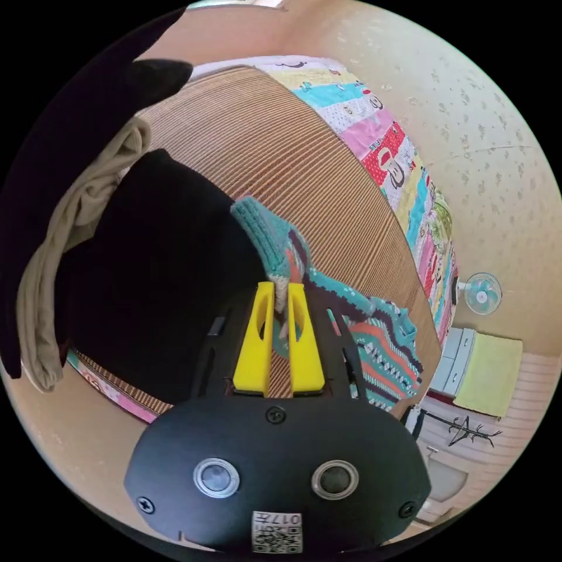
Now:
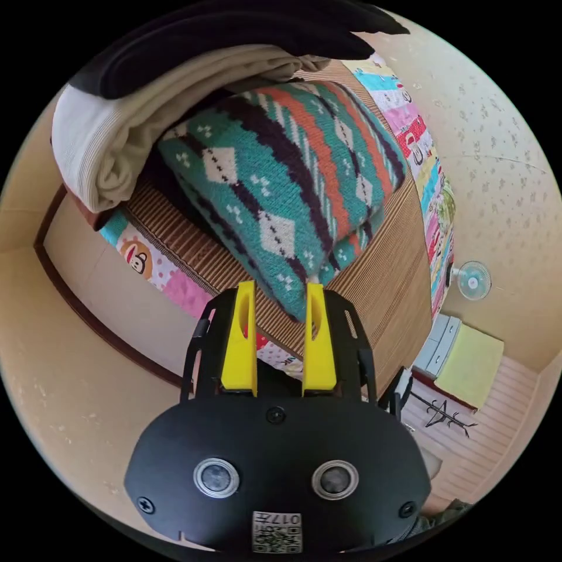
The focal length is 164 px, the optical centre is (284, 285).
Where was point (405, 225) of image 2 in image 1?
[384, 275]
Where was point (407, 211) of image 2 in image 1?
[386, 257]
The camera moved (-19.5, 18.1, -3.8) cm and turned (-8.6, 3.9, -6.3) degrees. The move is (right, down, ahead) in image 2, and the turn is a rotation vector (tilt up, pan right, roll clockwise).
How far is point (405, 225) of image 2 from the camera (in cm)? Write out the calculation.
Match in image 1: (384, 275)
Lens distortion: too large to triangulate
Depth ≈ 55.5 cm
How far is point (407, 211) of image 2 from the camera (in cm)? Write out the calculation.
Match in image 1: (386, 257)
Lens distortion: too large to triangulate
Depth ≈ 54.6 cm
